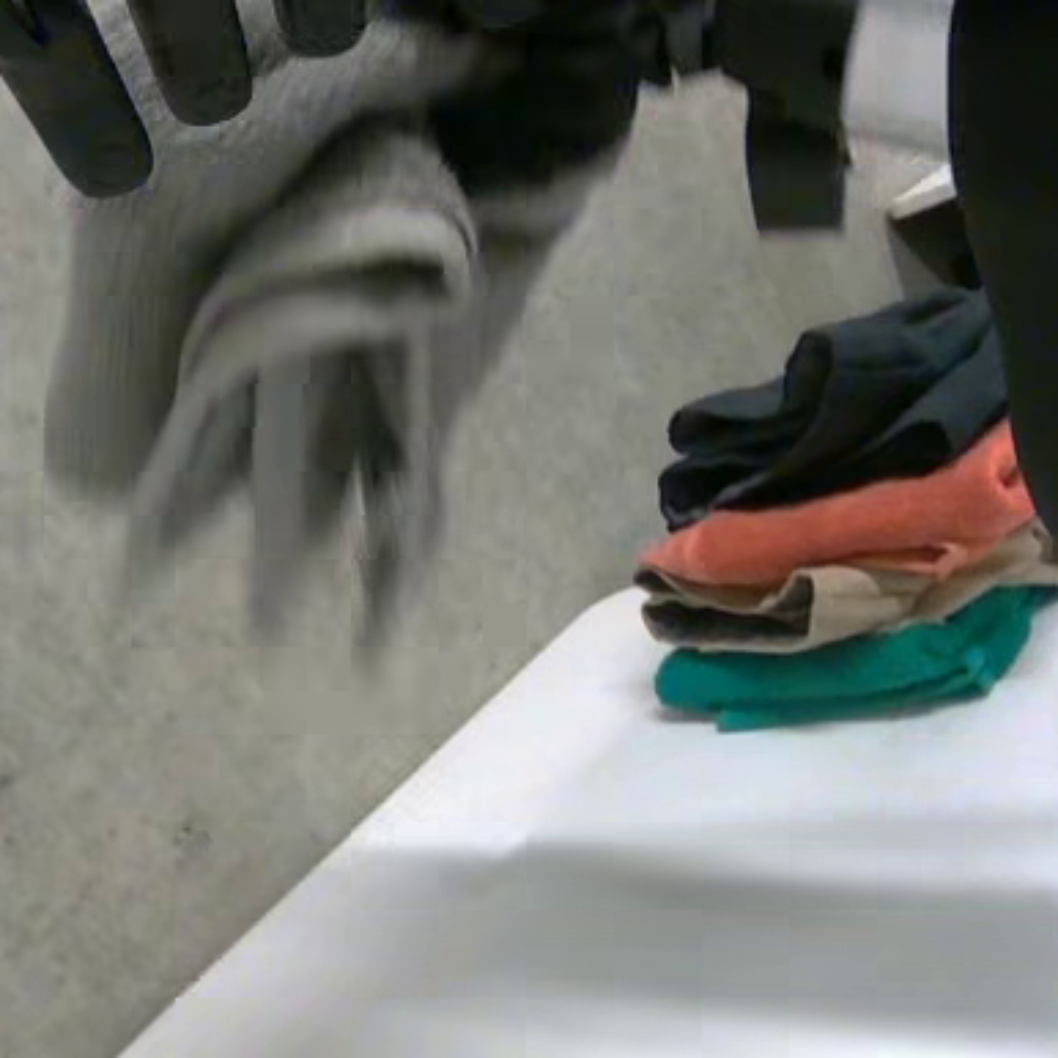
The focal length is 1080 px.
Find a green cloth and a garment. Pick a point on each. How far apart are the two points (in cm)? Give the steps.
Green cloth: pixel (925, 661), depth ≈ 53.8 cm
Garment: pixel (829, 604), depth ≈ 54.3 cm
Gap across the image ≈ 5.5 cm
Depth gap = 54.3 − 53.8 = 0.5 cm
Straight-line distance = √(gap across the image² + depth gap²) = √(5.5² + 0.5²) = 5.5 cm
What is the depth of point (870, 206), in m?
1.654
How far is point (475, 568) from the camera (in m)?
0.893
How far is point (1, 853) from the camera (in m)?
0.587
